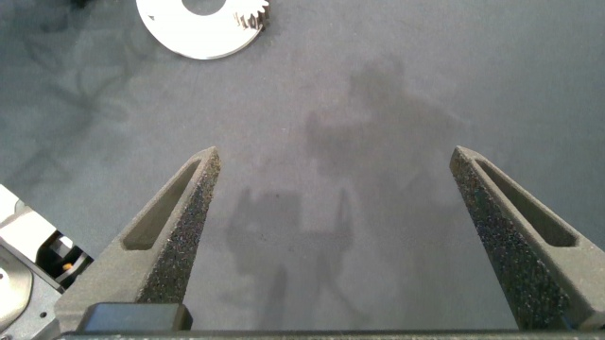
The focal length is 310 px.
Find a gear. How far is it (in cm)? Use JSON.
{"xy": [250, 14], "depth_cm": 30.4}
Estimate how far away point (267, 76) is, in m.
0.330
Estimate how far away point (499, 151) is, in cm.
34.5
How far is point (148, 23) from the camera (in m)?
0.314
